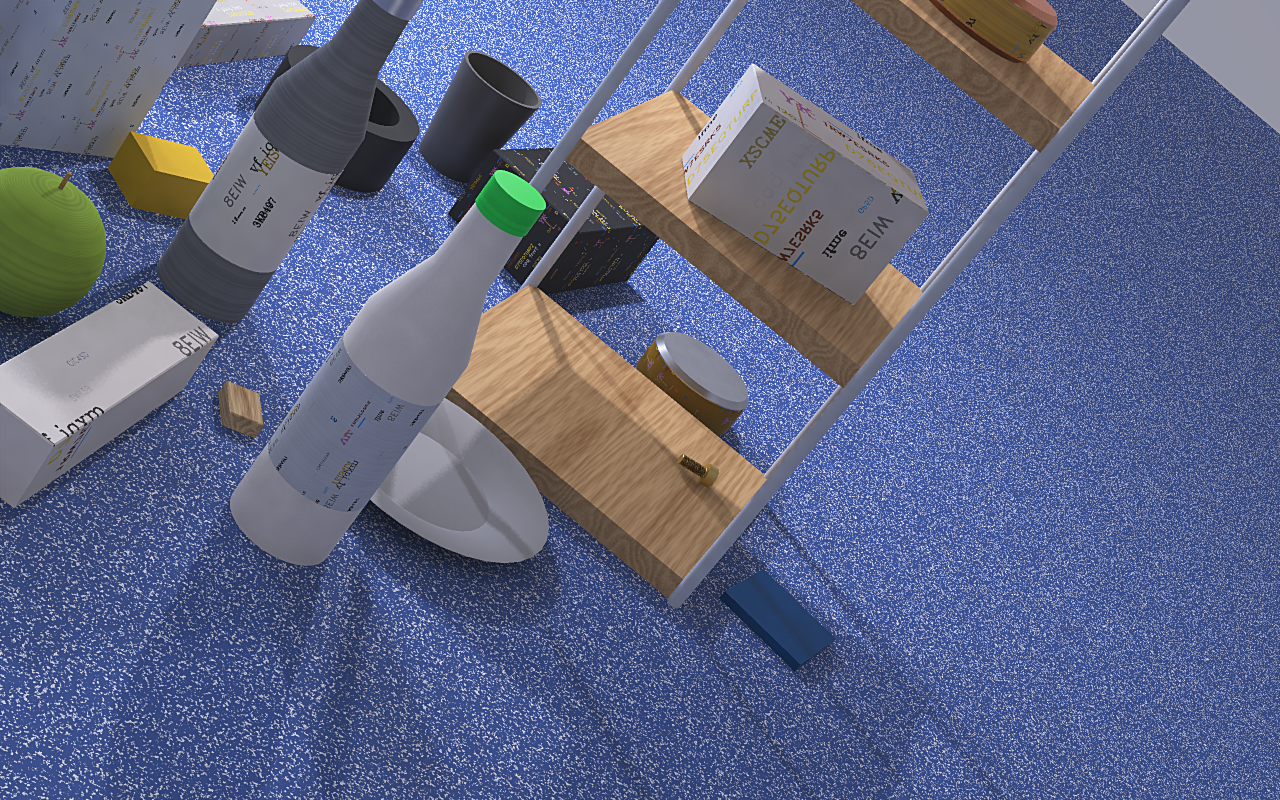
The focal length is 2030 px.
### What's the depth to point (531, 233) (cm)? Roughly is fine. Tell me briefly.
151 centimetres.

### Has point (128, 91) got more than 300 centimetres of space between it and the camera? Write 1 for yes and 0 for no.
0

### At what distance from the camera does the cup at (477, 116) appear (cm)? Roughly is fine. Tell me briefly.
Around 156 centimetres.

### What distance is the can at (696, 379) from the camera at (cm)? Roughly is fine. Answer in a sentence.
It's 148 centimetres away.

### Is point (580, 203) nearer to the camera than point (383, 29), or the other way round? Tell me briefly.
point (383, 29)

